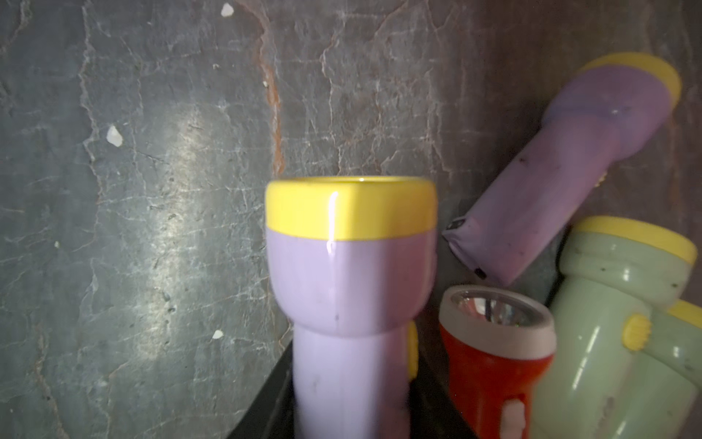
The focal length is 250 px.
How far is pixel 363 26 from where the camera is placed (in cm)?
13.5

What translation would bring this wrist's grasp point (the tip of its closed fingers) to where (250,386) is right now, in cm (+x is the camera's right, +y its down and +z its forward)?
(-5.0, 3.2, 3.1)

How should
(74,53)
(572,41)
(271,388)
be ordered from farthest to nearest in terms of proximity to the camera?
(572,41)
(74,53)
(271,388)

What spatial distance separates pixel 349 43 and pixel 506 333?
0.150 m

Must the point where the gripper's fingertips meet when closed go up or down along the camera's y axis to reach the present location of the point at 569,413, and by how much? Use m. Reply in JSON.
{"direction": "down", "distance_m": 0.037}

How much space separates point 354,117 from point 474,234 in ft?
0.271

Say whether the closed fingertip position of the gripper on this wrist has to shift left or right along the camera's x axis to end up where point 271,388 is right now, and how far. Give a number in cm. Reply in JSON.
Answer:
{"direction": "left", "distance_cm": 2.2}

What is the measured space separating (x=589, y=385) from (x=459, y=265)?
0.074 metres

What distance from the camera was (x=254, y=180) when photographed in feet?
0.414

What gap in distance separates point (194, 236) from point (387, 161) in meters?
0.106

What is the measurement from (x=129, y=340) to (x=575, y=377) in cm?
21.5

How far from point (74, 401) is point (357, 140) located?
0.179 metres

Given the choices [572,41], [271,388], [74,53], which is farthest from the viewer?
[572,41]

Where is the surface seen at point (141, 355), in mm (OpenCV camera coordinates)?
(-99, 63, 118)

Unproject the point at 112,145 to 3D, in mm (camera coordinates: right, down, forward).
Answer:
(-110, -31, 116)

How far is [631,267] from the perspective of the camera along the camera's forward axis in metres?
0.117

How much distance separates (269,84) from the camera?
12.7cm

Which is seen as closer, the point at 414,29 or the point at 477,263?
the point at 477,263

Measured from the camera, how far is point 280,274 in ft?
0.198

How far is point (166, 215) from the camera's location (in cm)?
12.0

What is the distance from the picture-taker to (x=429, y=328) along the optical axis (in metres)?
0.141

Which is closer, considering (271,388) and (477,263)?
(271,388)

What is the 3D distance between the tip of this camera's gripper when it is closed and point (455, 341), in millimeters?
52

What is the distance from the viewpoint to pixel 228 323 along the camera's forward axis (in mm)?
125

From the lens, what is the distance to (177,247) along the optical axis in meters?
0.121

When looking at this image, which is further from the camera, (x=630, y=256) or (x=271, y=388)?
(x=630, y=256)

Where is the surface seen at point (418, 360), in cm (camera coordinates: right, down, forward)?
(2.3, 4.4, 8.0)
